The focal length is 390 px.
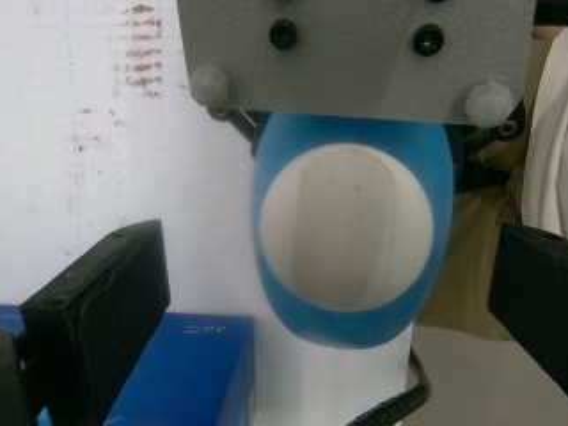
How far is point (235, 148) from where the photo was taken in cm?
32.0

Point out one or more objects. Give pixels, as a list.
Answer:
- white cap [347,226]

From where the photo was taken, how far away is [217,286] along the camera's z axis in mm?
342

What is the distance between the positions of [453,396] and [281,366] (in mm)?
868

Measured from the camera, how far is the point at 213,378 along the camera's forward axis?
0.256 metres

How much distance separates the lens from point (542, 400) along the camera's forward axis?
984 millimetres

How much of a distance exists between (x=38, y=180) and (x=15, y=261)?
8.1 cm

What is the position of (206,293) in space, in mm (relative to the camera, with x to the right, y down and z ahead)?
(-69, 72, 344)

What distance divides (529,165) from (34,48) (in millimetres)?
469

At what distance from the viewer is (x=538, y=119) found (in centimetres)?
37.8

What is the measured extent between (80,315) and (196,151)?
269 millimetres

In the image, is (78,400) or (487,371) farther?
(487,371)

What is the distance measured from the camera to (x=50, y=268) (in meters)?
0.350

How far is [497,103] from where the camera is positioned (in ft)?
0.239

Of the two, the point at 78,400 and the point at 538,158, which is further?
the point at 538,158

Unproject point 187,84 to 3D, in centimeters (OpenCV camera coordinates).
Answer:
(-7.9, -10.5, 31.4)

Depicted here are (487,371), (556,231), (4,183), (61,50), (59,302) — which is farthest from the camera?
(487,371)

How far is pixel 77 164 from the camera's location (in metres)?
0.332
